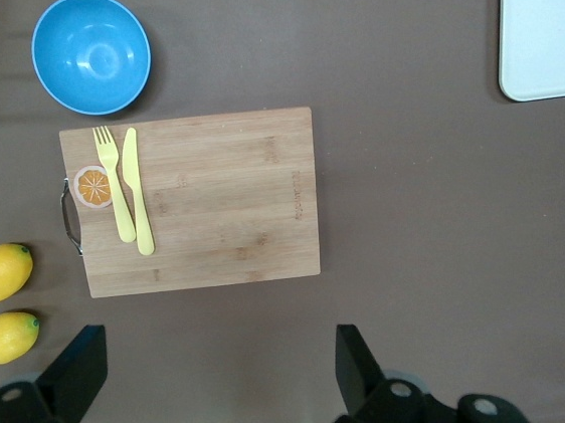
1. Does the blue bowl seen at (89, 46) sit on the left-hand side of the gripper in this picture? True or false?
true
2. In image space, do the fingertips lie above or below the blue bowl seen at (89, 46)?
below
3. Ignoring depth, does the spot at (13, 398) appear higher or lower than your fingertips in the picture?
lower
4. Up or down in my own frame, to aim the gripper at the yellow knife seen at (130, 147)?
up
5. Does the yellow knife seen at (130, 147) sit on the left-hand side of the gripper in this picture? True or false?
true
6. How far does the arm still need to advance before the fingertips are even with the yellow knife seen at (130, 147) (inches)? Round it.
14 in
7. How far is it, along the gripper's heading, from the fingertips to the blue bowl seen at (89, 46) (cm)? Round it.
33 cm
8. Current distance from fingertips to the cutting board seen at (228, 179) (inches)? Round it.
14 in
